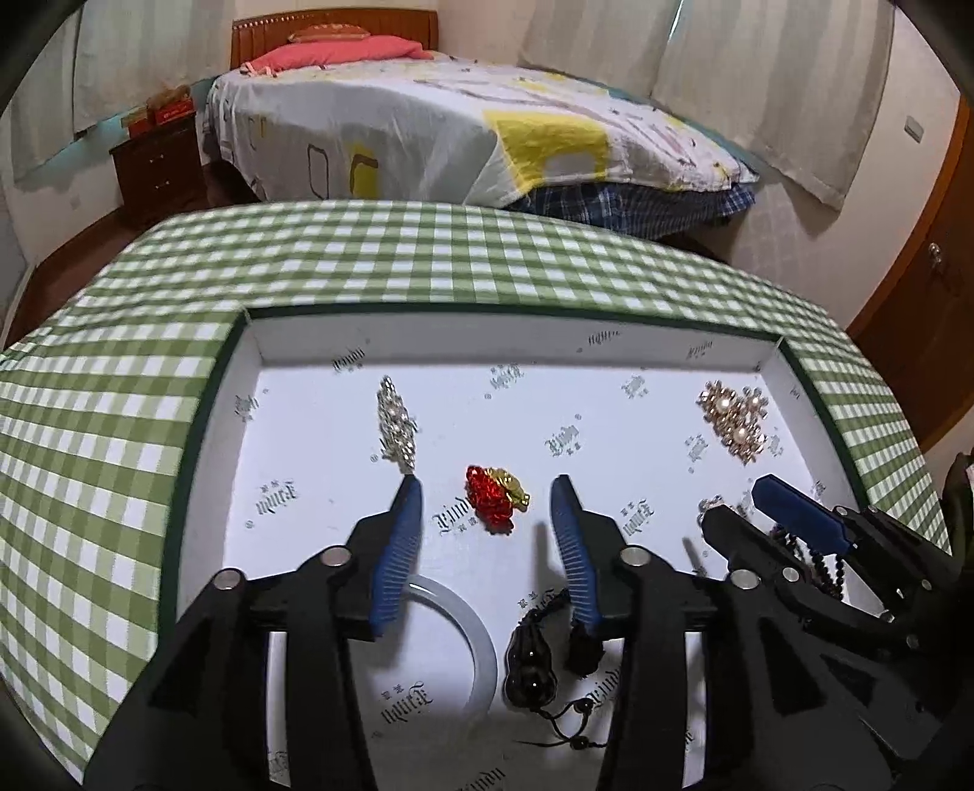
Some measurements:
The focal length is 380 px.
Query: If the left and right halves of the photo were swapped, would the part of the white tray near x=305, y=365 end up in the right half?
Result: yes
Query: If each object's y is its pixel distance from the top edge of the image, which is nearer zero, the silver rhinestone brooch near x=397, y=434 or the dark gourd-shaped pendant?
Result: the silver rhinestone brooch
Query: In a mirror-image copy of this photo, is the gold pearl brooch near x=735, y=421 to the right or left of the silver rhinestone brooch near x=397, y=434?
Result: left
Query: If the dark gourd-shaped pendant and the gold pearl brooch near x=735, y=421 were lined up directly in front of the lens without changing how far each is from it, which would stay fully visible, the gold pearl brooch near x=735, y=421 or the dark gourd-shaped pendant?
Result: the dark gourd-shaped pendant
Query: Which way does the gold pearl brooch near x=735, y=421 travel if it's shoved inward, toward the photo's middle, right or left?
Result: left
